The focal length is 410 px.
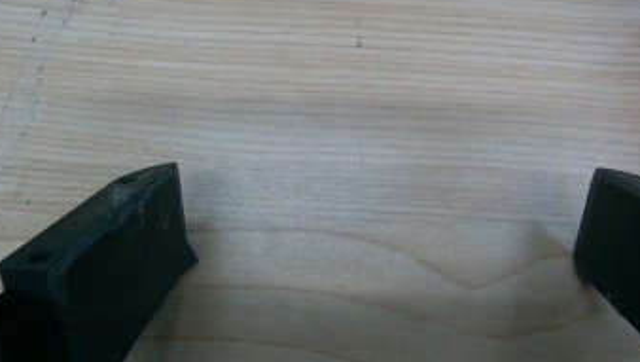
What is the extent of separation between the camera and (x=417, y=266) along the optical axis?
10.1 cm

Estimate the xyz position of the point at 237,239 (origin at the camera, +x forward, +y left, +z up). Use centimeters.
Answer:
(10.5, 2.1, -1.5)

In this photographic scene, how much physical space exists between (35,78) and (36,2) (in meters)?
0.031

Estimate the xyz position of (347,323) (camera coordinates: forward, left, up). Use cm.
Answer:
(9.7, -0.7, -3.3)

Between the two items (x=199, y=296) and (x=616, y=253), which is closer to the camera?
(x=616, y=253)

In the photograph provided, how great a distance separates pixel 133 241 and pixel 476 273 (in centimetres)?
7.7

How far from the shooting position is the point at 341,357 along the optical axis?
0.310ft

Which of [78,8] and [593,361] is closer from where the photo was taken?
[593,361]

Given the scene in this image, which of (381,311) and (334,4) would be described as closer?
(381,311)

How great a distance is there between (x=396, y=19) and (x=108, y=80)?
0.293 ft

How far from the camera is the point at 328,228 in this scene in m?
0.105

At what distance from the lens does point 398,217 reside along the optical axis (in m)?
0.105

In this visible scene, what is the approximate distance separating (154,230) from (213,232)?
2.9cm

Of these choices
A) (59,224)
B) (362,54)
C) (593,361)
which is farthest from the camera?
(362,54)

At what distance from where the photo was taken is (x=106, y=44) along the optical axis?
5.10 inches

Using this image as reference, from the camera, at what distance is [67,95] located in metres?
0.123

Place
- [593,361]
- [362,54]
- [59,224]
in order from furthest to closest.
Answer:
1. [362,54]
2. [593,361]
3. [59,224]

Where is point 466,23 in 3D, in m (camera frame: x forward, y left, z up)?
(0.126, -0.047, 0.050)

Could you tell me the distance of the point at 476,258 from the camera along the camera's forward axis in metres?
0.101

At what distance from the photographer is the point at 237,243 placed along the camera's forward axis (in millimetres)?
105

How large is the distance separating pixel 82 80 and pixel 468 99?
0.375 feet

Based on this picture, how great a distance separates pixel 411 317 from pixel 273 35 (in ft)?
0.297

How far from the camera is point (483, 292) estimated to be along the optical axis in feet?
0.322
